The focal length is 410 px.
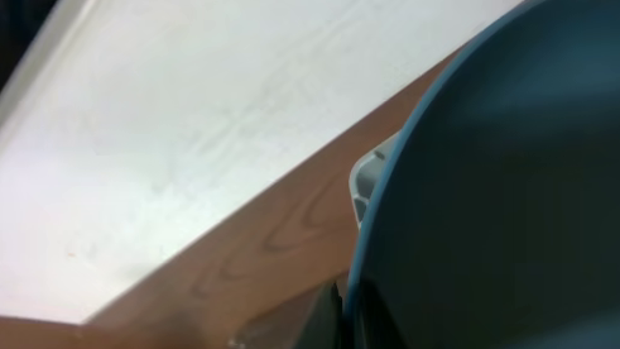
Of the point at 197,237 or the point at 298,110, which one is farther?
the point at 197,237

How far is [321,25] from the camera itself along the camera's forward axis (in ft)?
1.545

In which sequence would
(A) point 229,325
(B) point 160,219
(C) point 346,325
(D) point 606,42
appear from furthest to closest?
(B) point 160,219 → (A) point 229,325 → (D) point 606,42 → (C) point 346,325

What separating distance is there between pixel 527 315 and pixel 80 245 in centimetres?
83.6

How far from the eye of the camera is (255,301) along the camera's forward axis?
0.628 m

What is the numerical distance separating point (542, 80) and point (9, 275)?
3.342 ft

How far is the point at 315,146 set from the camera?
0.638m

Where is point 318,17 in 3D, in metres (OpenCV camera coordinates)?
(0.011, -0.179, 0.462)

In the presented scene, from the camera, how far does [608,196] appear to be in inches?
5.38

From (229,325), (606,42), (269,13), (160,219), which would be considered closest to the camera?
(606,42)

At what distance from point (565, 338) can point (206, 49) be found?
0.453 meters

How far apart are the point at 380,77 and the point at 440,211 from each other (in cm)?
44.4

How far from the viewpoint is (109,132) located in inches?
22.55

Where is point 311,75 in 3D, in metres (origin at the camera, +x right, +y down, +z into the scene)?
(0.003, -0.127, 0.525)

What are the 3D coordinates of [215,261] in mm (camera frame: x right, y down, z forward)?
(-167, 154, 750)

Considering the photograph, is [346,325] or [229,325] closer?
[346,325]

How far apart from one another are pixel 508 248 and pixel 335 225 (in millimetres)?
437

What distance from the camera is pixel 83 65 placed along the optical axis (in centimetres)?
48.6

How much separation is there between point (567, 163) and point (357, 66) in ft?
1.348

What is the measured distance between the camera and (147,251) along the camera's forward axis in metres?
0.836

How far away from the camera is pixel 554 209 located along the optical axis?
0.133 meters

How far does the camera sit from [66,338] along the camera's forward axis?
3.501 ft
